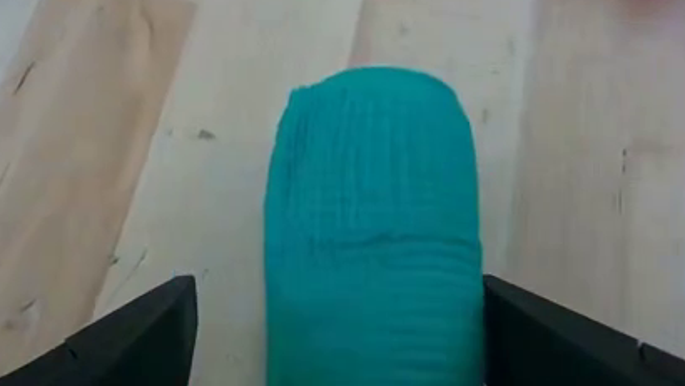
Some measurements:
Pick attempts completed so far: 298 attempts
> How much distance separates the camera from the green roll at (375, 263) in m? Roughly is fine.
0.10 metres
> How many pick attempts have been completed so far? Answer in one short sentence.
298 attempts have been completed so far.
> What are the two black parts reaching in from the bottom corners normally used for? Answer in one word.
Gripping
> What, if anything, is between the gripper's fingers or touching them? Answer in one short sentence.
A teal, fabric-like object with a rounded end is between the fingers and seems to touch the right one.
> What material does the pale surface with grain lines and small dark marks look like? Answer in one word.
Wood
